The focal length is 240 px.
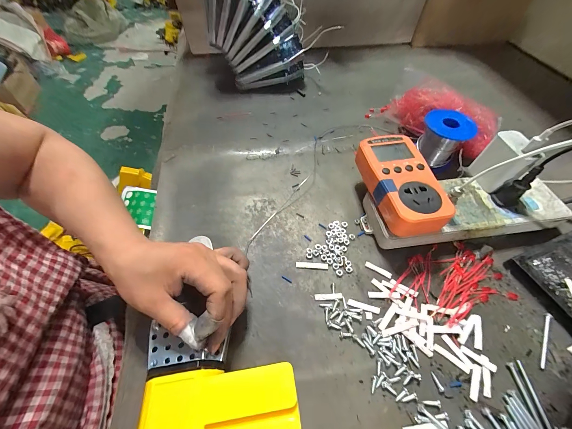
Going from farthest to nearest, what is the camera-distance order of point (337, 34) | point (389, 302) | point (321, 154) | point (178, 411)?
point (337, 34) > point (321, 154) > point (389, 302) > point (178, 411)

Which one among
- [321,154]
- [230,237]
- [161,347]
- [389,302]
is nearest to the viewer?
[161,347]

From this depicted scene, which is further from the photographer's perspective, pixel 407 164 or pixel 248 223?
pixel 248 223

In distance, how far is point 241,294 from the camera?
216 mm

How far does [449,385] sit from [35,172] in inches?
17.34

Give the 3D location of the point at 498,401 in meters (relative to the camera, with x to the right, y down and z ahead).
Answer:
(0.182, 0.159, 0.207)

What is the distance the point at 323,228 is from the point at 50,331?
286 mm

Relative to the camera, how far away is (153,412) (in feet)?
0.541

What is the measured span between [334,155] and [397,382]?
0.294 metres

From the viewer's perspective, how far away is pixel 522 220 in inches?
10.79

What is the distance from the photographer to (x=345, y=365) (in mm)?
221

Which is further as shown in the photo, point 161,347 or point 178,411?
point 161,347

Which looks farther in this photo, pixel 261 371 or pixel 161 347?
pixel 161 347

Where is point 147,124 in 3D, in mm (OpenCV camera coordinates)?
(-997, -646, 1742)

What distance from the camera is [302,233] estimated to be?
0.300 metres

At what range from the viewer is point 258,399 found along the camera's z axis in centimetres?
16.8

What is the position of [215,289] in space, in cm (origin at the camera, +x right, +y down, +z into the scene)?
(-5.3, 5.6, 18.2)

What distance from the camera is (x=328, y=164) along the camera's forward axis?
1.216 ft

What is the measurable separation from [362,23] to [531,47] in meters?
0.390

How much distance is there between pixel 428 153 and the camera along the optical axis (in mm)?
357

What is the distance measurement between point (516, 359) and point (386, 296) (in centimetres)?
12.2

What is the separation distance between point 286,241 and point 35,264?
234 millimetres

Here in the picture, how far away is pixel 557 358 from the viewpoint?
227mm
